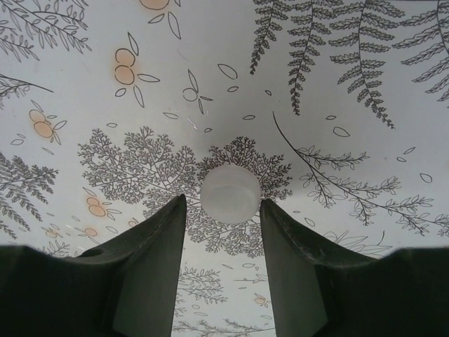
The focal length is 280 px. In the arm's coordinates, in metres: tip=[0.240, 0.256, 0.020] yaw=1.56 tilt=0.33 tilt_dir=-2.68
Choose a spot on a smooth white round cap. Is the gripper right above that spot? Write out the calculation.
Smooth white round cap: at (231, 189)
Spot straight below the gripper: (222, 202)
Offset right in the picture ≈ 0.006 m
Offset up in the picture ≈ 0.013 m
Picture right, in the arm's axes = (cos(yaw), sin(yaw)) = (cos(1.56), sin(1.56)) = (0.011, 1.000)
Picture up, in the arm's axes = (-sin(yaw), cos(yaw)) = (-1.000, 0.011)
Move = offset right × picture right + offset up × picture up = 0.006 × (0.011, 1.000) + 0.013 × (-1.000, 0.011) = (-0.013, 0.006) m
New position = tip + move = (0.240, 0.256) + (-0.013, 0.006) = (0.227, 0.262) m
Distance to move = √((-0.013)² + 0.006²) = 0.014 m
Lined up (within 0.02 m)? 0.014 < 0.02, so yes
